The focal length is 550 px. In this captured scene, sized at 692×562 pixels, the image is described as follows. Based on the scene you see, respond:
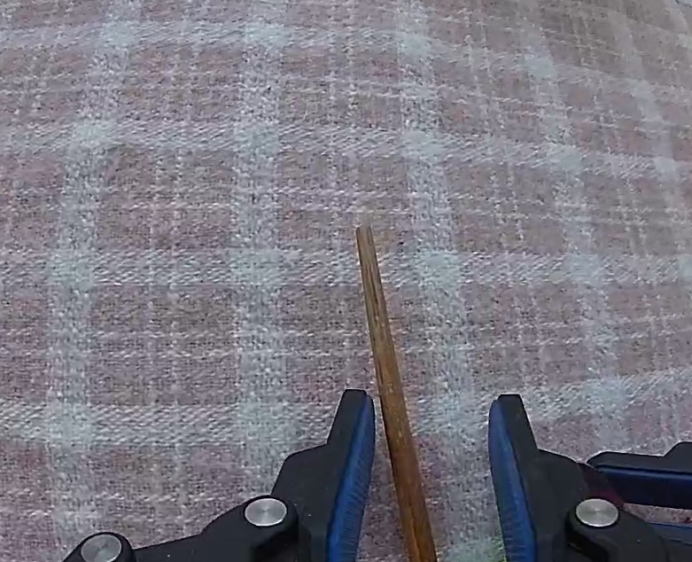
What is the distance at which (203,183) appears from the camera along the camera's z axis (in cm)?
14.1

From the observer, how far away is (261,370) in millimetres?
130

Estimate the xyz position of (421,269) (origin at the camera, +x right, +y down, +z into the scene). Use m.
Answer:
(0.020, -0.003, 0.146)

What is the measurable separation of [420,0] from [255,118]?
3.15 inches

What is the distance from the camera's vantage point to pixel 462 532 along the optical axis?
12.6 cm

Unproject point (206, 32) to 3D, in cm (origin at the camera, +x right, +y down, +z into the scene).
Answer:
(-4.6, -7.7, 15.6)

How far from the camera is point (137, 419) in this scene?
0.121m

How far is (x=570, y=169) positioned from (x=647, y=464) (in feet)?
0.320

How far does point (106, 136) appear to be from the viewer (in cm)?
13.9

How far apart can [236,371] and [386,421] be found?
38mm

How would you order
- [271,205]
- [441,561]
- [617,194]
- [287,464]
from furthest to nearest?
1. [617,194]
2. [271,205]
3. [441,561]
4. [287,464]

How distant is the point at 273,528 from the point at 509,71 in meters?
0.162

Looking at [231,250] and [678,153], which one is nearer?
[231,250]

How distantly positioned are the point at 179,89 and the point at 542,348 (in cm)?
12.8

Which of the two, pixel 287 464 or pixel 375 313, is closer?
pixel 287 464

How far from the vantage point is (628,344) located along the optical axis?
0.494 feet

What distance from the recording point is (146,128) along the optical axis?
0.467 ft

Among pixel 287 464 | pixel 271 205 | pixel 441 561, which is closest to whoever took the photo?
pixel 287 464

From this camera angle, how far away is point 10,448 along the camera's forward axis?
0.111m

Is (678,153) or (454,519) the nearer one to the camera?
(454,519)

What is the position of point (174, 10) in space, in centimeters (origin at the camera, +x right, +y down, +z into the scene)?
(-5.8, -8.6, 15.6)

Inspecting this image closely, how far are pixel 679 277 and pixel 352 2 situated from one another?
148 millimetres

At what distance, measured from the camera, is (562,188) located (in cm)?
16.3
